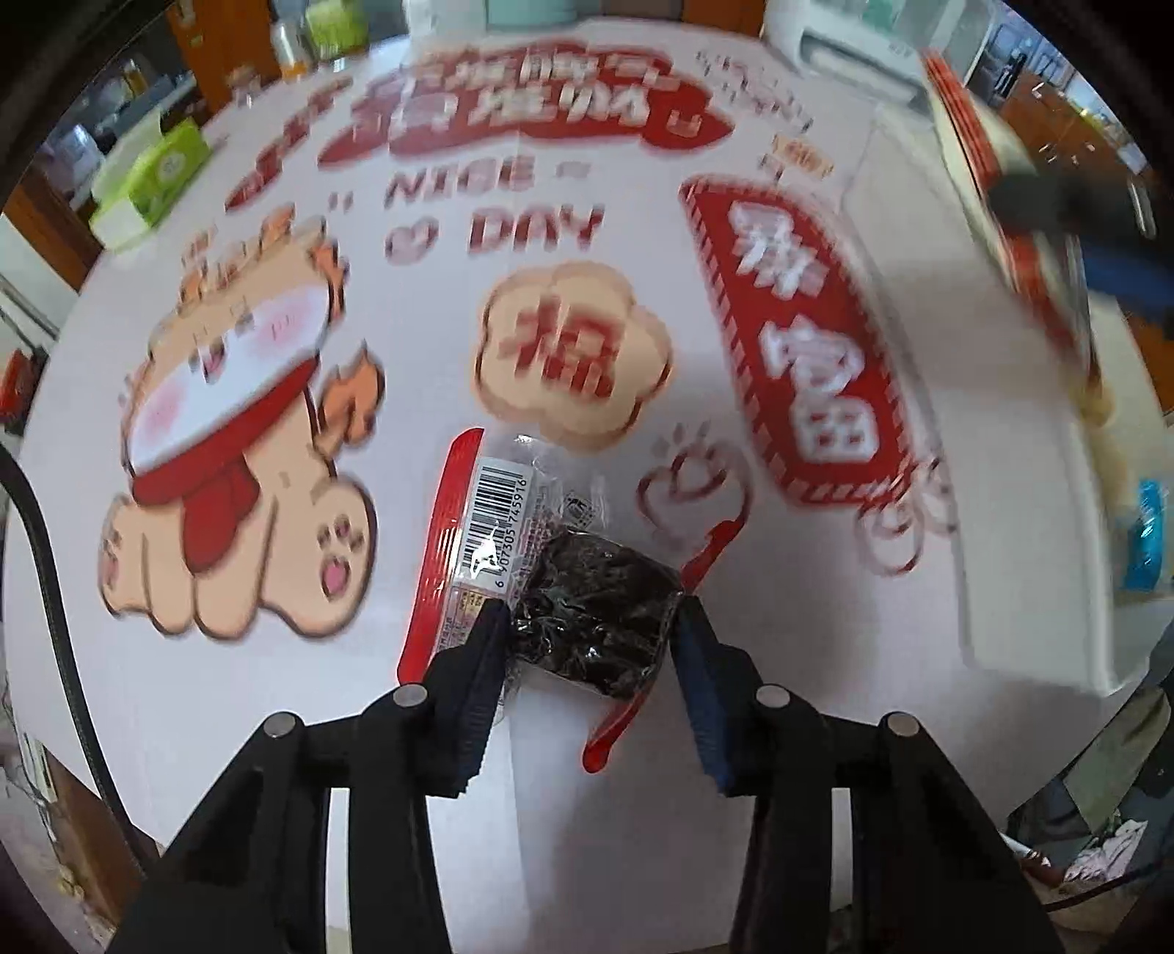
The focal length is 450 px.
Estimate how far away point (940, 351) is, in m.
0.156
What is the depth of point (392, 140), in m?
0.231
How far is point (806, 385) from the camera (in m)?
0.181
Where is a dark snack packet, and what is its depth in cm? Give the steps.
Location: (596, 607)
Edges: (528, 584), (666, 642)
Apparent size = √((666 - 528)² + (642 - 584)²) = 150 px
True size ≈ 3.7 cm
Depth = focal length · true size / apparent size = 450 · 3.7 / 150 = 11.1 cm
